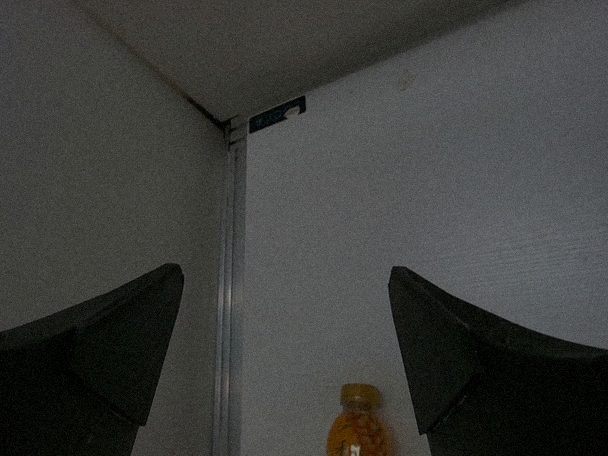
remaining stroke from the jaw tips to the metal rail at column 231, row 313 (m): 0.175
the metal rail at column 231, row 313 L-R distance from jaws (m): 0.094 left
